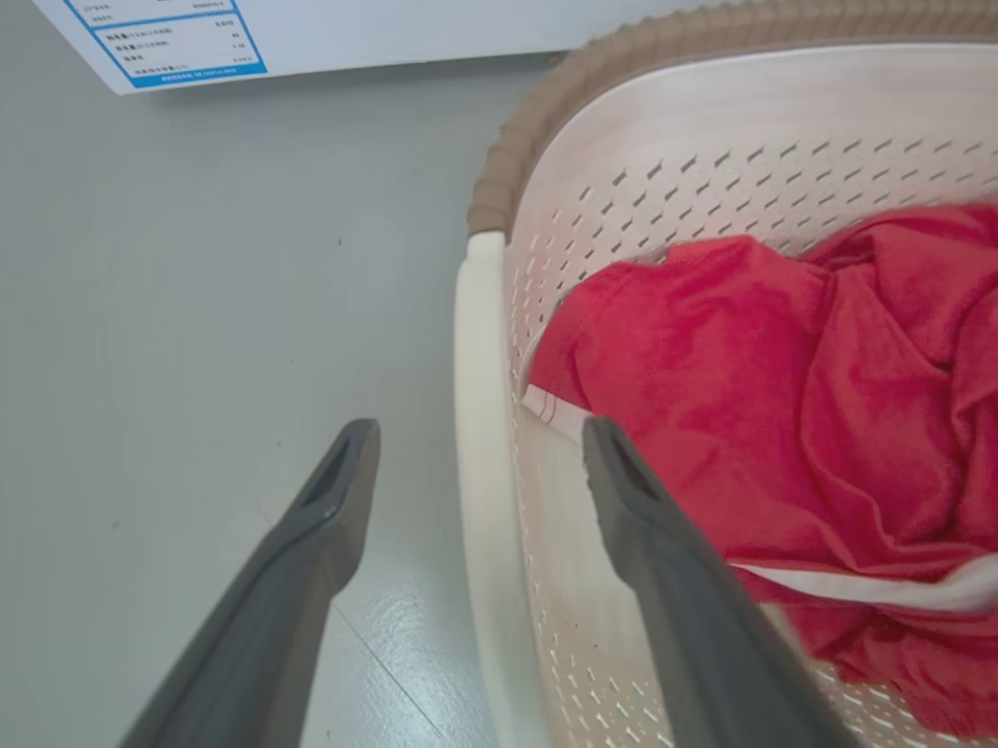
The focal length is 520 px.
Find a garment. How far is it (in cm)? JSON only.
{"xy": [865, 394], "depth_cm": 20.5}
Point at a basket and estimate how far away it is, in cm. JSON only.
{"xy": [764, 119], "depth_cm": 16.3}
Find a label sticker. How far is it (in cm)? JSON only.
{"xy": [173, 39], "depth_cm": 23.2}
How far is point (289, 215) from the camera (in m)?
0.26
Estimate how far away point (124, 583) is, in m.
0.23
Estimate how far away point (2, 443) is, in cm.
23.9
